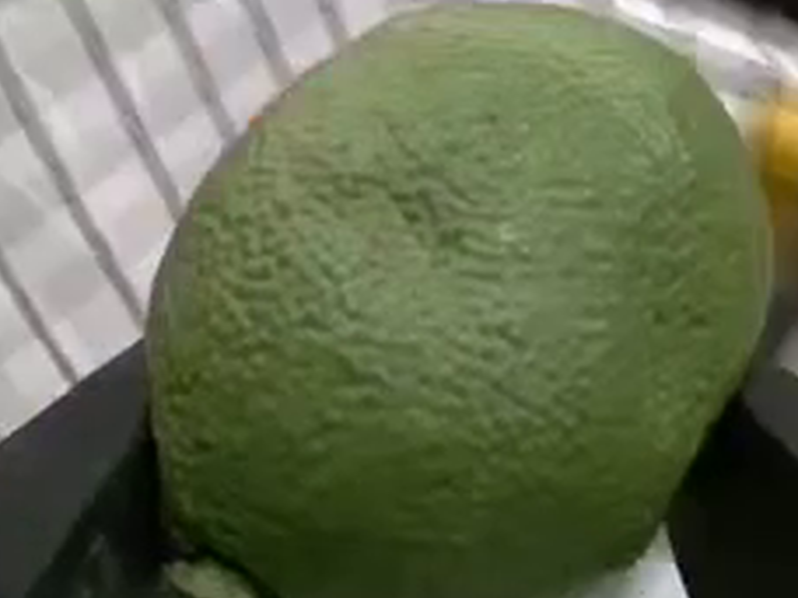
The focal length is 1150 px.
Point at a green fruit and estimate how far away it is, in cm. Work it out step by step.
Position in the image: (453, 316)
Edge pixels: (198, 192), (687, 465)
Span in pixels = √((687 − 198)² + (465 − 192)²) = 560 px
True span ≈ 4.5 cm
Depth = focal length × true span / span in pixels = 1150 × 4.5 / 560 = 9.2 cm
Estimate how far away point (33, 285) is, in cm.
41.6
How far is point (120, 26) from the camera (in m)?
0.561
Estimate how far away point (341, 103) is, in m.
0.096
